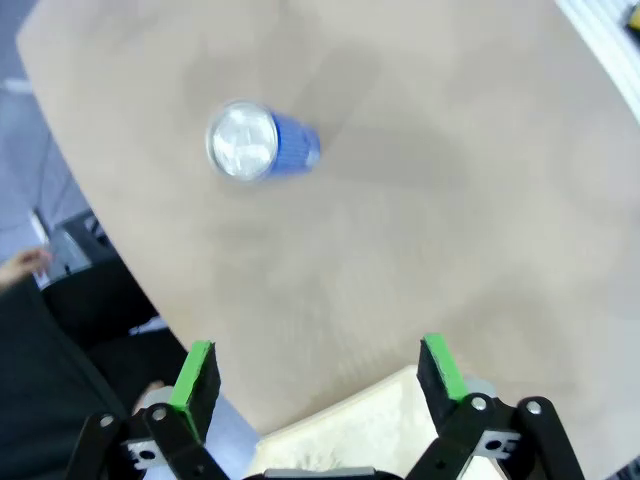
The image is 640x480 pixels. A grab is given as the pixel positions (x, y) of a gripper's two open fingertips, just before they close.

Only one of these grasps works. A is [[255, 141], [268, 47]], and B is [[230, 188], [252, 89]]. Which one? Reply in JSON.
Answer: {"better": "B", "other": "finger_hits_object"}

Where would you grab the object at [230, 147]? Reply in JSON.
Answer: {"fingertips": [[249, 191], [266, 94]]}

